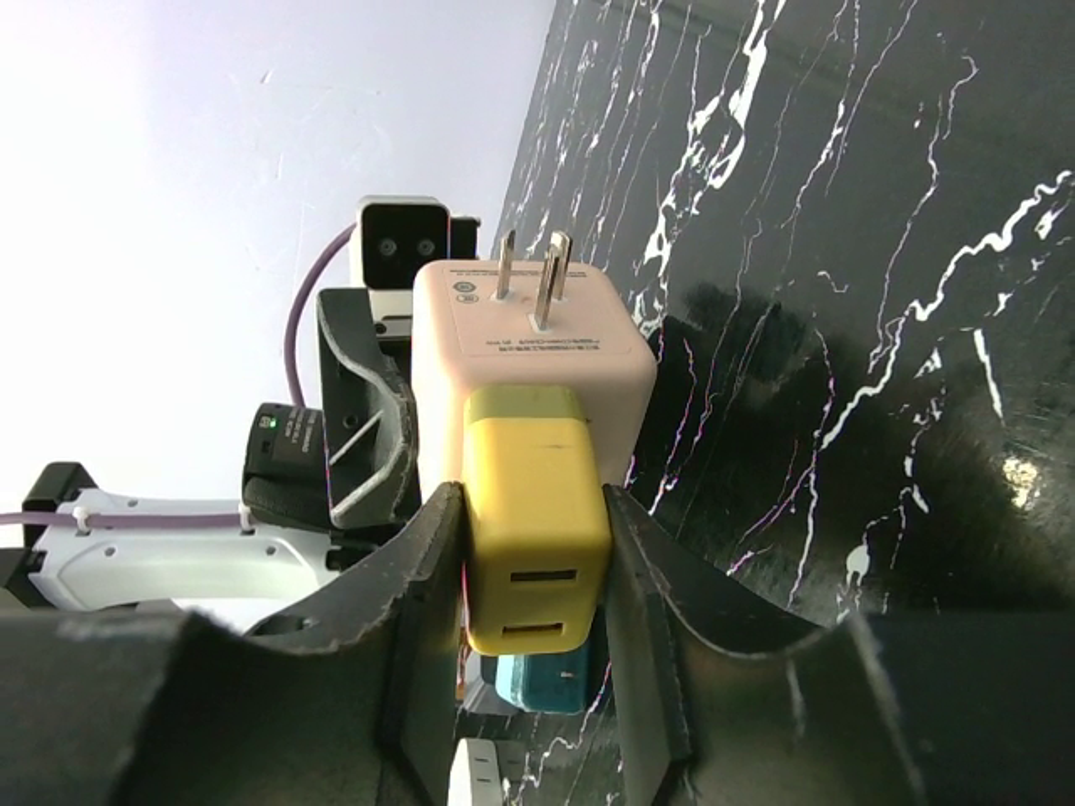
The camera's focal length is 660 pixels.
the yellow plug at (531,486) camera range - 125 millimeters.
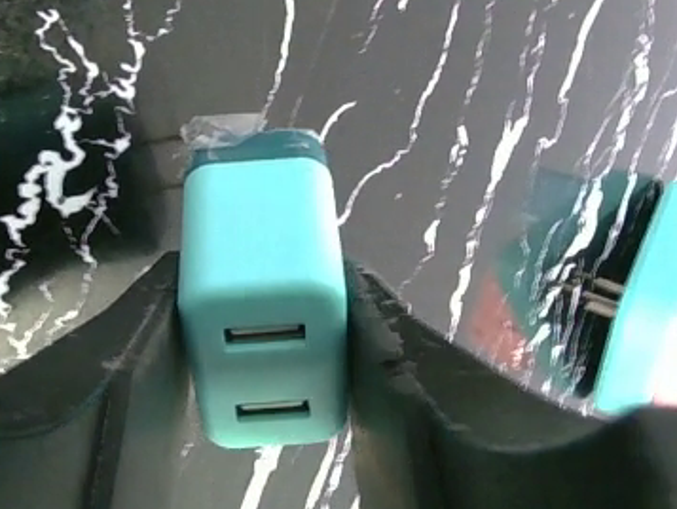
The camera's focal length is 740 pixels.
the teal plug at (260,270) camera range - 117 millimeters.
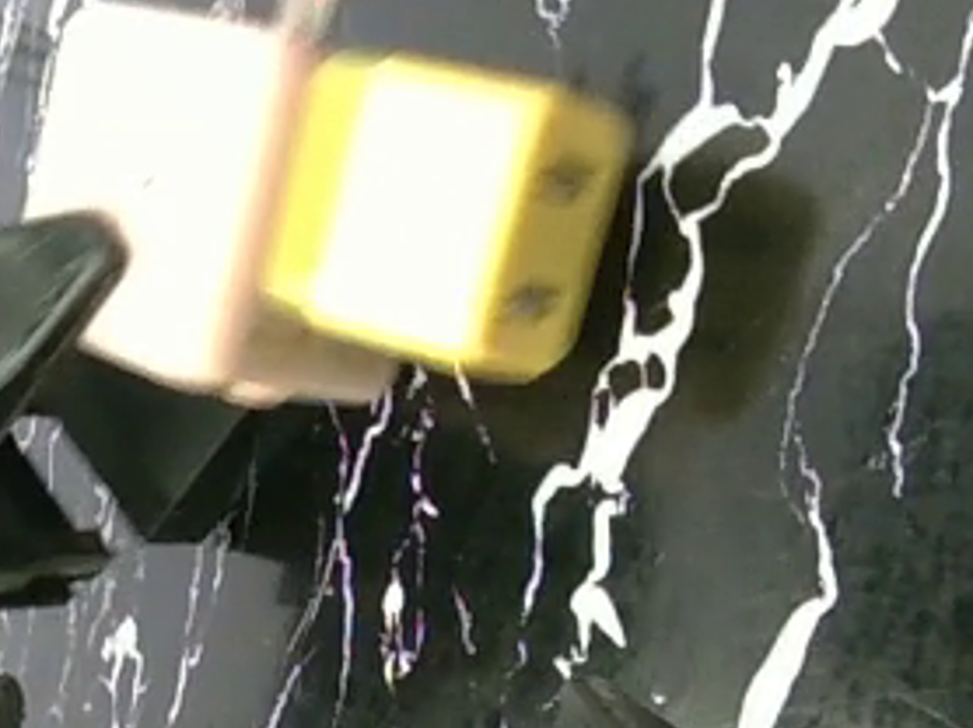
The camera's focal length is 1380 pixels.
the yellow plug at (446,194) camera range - 195 millimeters.
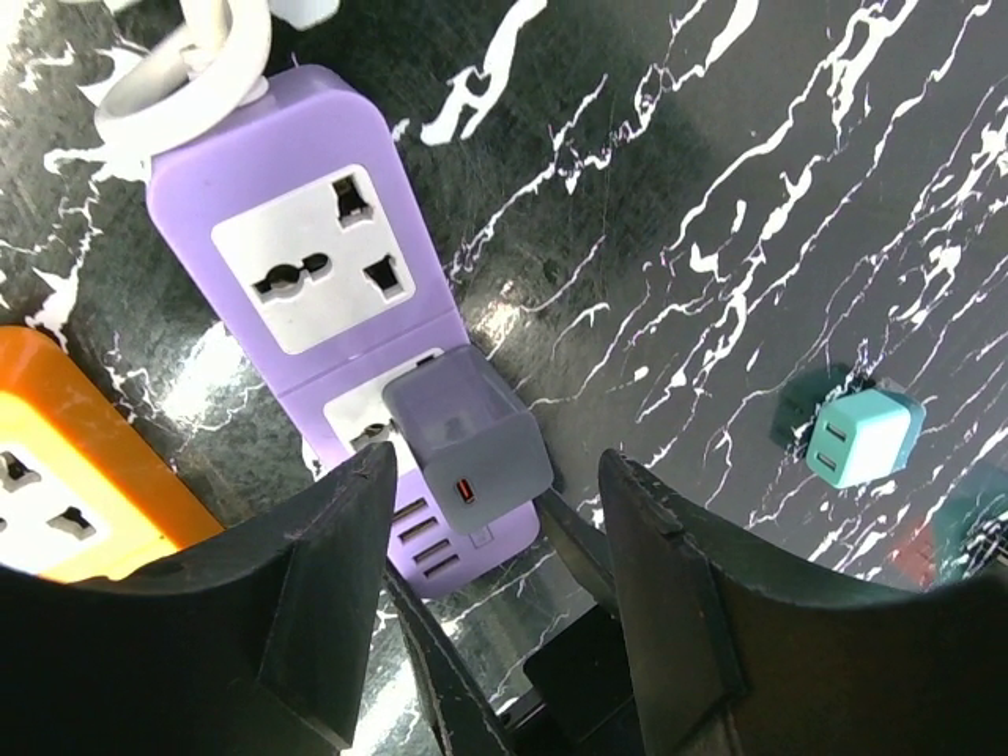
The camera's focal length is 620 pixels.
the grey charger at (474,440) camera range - 134 millimeters.
